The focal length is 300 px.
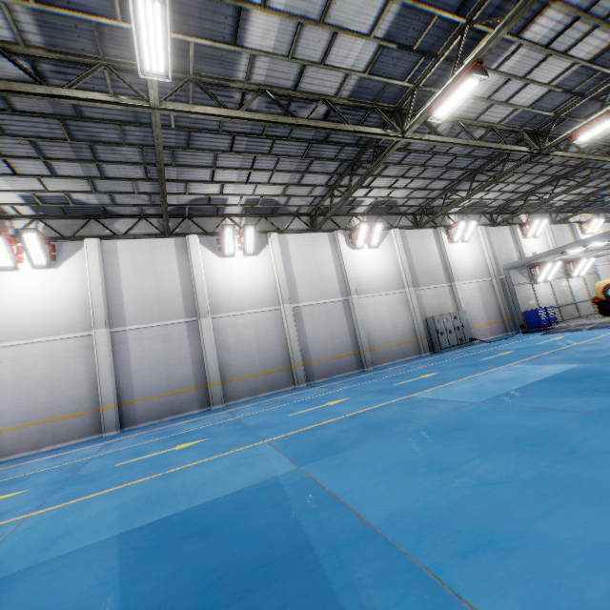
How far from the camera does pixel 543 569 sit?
2064mm

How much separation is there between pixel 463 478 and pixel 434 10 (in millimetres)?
9993

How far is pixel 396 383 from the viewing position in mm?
10508

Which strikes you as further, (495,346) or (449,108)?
(495,346)

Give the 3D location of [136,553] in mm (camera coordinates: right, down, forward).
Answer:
(-1792, 2644, 3248)

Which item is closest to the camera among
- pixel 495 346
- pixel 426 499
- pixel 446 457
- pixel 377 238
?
pixel 426 499

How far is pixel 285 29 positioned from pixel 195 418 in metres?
12.2

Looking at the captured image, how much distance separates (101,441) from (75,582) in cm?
938

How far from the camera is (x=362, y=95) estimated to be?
31.6 feet

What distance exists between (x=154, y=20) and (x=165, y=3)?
333 mm

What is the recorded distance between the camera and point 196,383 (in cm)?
1332

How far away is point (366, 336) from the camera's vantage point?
16.7 m

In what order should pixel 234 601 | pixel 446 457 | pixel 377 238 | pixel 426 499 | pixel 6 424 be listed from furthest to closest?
1. pixel 377 238
2. pixel 6 424
3. pixel 446 457
4. pixel 426 499
5. pixel 234 601

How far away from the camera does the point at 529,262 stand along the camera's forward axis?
1842cm

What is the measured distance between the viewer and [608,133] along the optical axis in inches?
592

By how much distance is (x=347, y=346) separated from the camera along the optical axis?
53.9ft

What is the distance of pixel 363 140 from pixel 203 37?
668cm

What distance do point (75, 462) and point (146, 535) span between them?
6.45 m

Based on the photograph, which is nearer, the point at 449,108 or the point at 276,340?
the point at 449,108

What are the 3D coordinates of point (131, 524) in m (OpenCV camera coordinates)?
(-2.24, 2.83, 3.93)

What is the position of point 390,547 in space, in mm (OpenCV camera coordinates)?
(719, 2044, 2570)

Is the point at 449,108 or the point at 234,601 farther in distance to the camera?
the point at 449,108

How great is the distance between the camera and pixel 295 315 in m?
15.7
